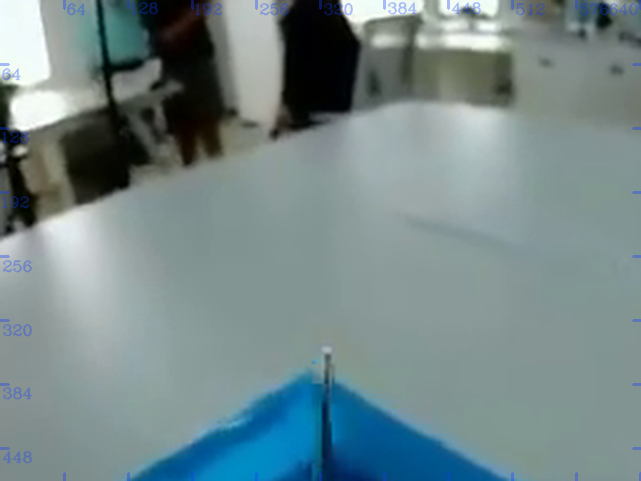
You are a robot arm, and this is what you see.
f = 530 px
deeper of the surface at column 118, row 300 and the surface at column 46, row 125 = surface at column 46, row 125
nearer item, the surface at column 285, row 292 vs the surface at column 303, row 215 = surface at column 285, row 292
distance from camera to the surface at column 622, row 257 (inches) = 18.1
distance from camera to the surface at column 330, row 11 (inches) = 71.8
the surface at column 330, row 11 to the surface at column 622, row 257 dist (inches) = 64.3
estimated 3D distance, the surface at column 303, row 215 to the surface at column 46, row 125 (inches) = 65.7
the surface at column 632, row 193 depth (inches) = 23.8
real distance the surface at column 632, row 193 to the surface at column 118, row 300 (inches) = 24.7
